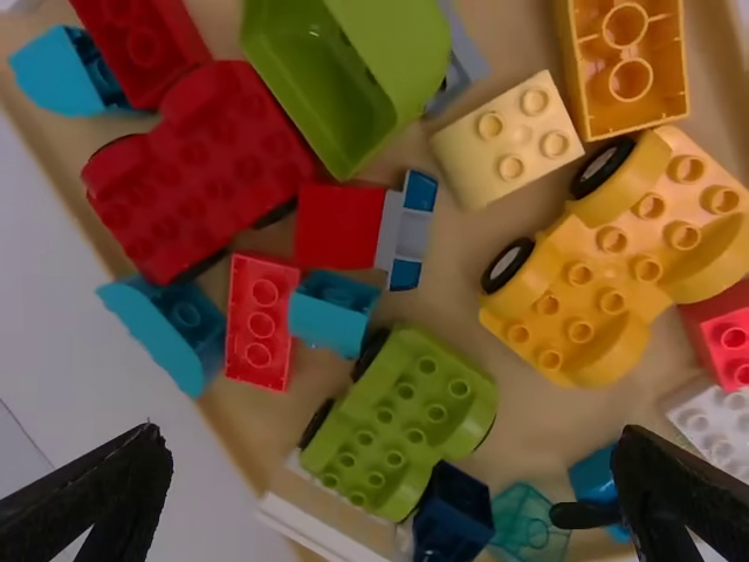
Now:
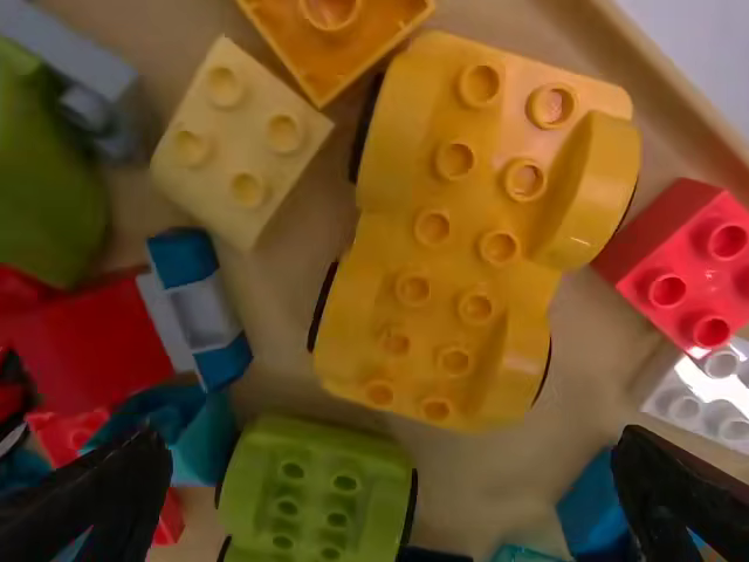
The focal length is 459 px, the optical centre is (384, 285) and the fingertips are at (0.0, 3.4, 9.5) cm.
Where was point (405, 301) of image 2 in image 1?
[571, 281]
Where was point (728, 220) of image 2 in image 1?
out of view
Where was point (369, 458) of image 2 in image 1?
[481, 377]
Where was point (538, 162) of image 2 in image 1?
[697, 229]
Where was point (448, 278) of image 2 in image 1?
[606, 276]
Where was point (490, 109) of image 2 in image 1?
[687, 186]
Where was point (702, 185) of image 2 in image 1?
out of view
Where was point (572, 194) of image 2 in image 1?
[716, 256]
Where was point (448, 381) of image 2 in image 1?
[568, 343]
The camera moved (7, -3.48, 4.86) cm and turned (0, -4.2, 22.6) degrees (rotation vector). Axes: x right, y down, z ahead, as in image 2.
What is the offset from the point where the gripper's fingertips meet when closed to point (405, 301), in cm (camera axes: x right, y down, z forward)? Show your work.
Match in image 1: (571, 281)
Lens distortion: small
With the camera's turn undone = (571, 281) rotated by (0, 4.2, -22.6) degrees = (594, 200)
Parallax in x = 594 - 405 = 189 px
Pixels from centre = 594 - 384 = 210 px
Depth = (focal length * move right - pixels from centre * move ahead) / parallax = (459 * 7 - 210 * 4.86) / 189 = (3213 - 1020.6) / 189 = 2192.4 / 189 = 11.6 cm
Right of the camera = (x - centre x) * depth / focal length = (405 - 384) * 11.6 / 459 = 0.5 cm
Down from the camera = (y - centre y) * depth / focal length = (301 - 285) * 11.6 / 459 = 0.4 cm
From the fingertips = (right, down, depth) - fingertips = (0.5, 0.4, 11.6) - (0.0, 3.4, 9.5) = (0.5, -3.0, 2.1) cm
Would closing now pinch that exact spot? no
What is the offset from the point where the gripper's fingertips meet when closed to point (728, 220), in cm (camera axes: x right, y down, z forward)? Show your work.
Match in image 1: out of view, so can't triangulate
Estimated depth: about 10.2 cm
Right of the camera: about 7.8 cm
Down from the camera: about -1.5 cm
From the fingertips = (right, down, depth) - fingertips = (7.8, -1.5, 10.2) - (0.0, 3.4, 9.5) = (7.8, -4.9, 0.7) cm
Would closing now pinch that exact spot? no
